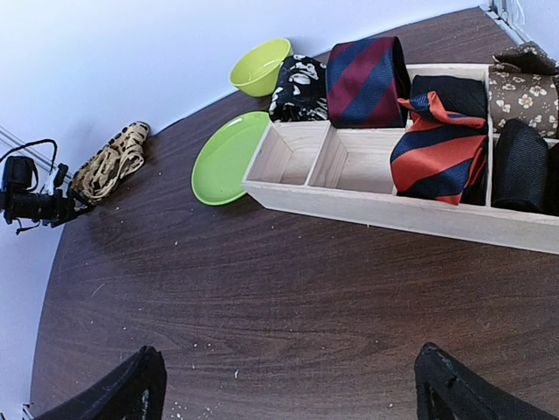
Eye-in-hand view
How far apart are point [130, 221] and point [323, 271] in real space, point to point, in cm?
Approx. 39.3 centimeters.
From where the camera sits, does point [323, 271] lie nearer than point [374, 338]?
Nope.
Depth to point [191, 254], please. Use cm.
Approx. 37.3 centimeters.
What depth would a depth sensor at the camera report for point [59, 208], in cm?
Approx. 50.9 centimeters.
From the camera, how far is point [507, 219], in cm?
Approx. 16.0 centimeters.
How far away from the viewer does point [130, 221] sit, in cm?
Approx. 49.7 centimeters.
